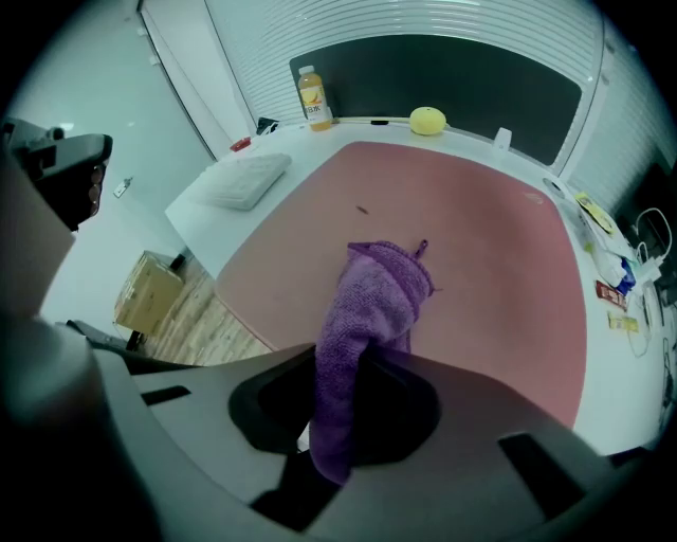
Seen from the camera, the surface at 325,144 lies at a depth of 332 mm.
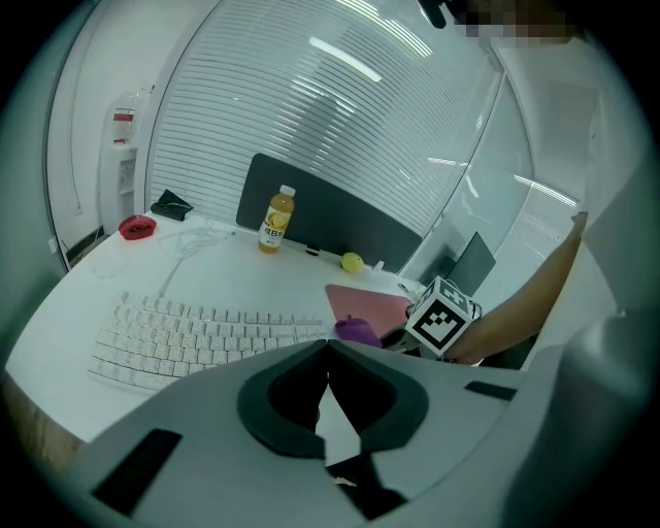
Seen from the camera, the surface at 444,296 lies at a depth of 167 mm.
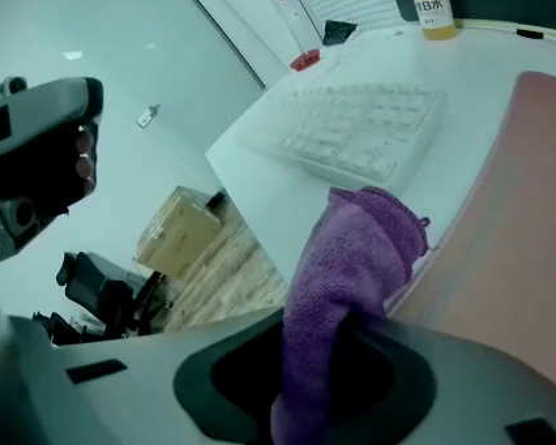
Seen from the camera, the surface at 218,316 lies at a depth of 1321 mm.
